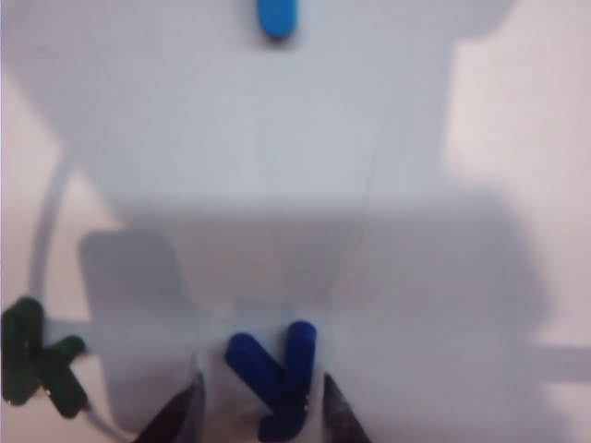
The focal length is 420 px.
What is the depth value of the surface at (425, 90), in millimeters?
82 mm
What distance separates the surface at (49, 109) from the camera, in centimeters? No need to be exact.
9 cm
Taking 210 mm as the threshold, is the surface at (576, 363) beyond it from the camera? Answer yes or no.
No
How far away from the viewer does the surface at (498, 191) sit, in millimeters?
89 mm
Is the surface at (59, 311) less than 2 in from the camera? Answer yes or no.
No
